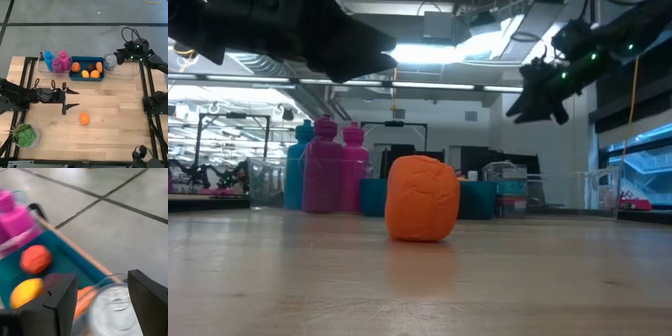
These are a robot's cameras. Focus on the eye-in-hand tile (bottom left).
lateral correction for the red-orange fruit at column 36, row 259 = Left
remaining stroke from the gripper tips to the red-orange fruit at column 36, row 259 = 23.7 cm
